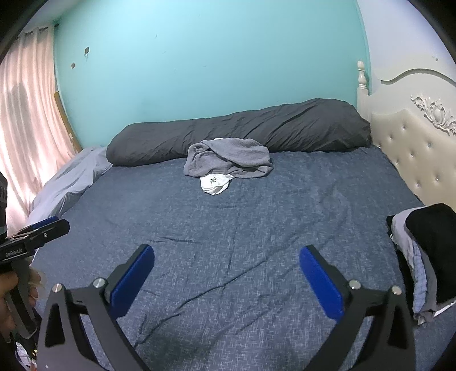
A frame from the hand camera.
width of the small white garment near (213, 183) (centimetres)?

12.6

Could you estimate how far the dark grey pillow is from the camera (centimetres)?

81.5

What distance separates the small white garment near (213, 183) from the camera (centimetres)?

77.2

